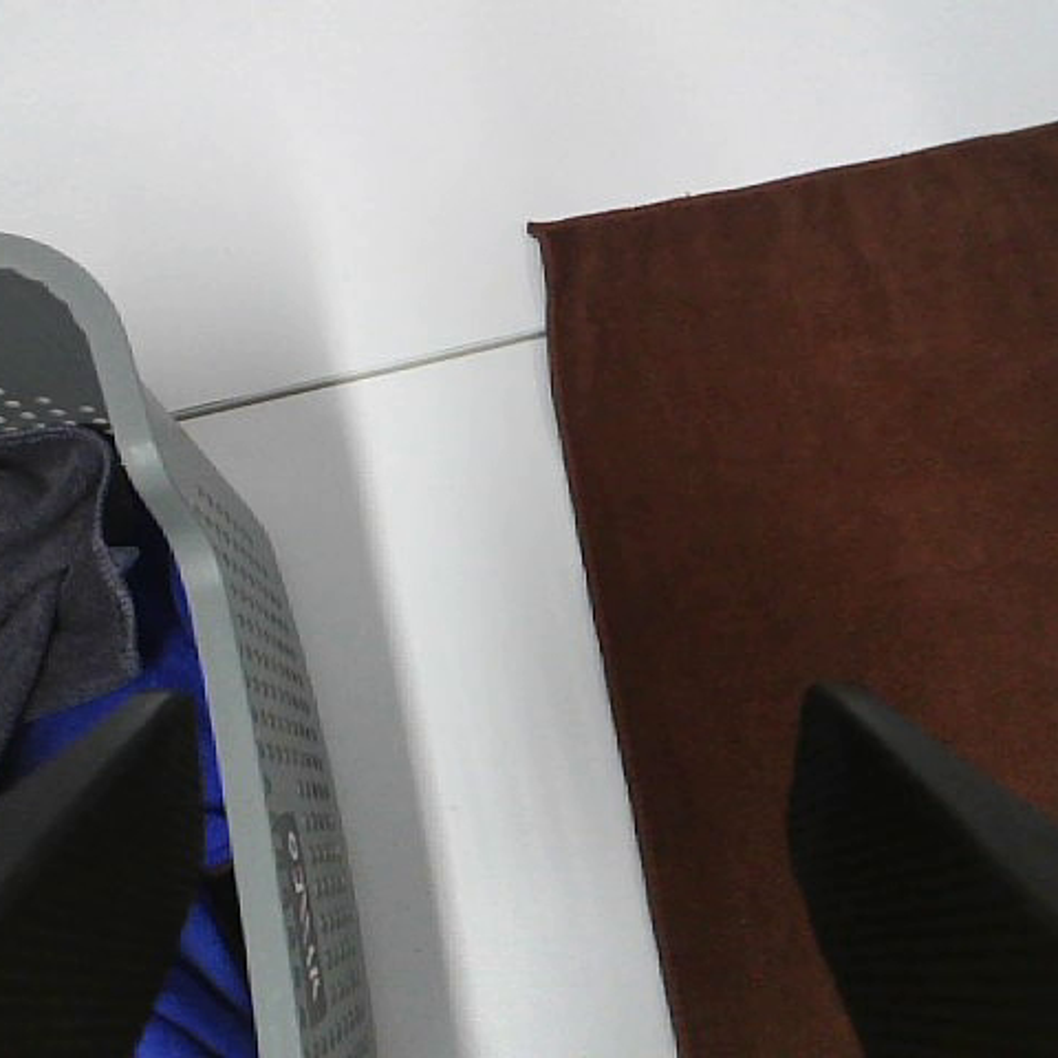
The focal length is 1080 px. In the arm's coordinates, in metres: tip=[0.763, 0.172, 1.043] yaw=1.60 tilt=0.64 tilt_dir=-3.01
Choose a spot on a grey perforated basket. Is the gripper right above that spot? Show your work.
Grey perforated basket: pixel (20, 329)
Where the gripper would land: (535, 778)
Error right in the picture ≈ -0.149 m
Error up in the picture ≈ 0.127 m
Picture right, in the arm's axes = (cos(yaw), sin(yaw)) = (cos(1.60), sin(1.60)) = (-0.029, 1.000)
Picture up, in the arm's axes = (-sin(yaw), cos(yaw)) = (-1.000, -0.029)
Move = error right × picture right + error up × picture up = -0.149 × (-0.029, 1.000) + 0.127 × (-1.000, -0.029) = (-0.123, -0.153) m
Target = tip + move = (0.763, 0.172) + (-0.123, -0.153) = (0.640, 0.019) m
Distance to move = √((-0.123)² + (-0.153)²) = 0.196 m
Lined up (within 0.02 m)? 0.196 ≥ 0.02, so no
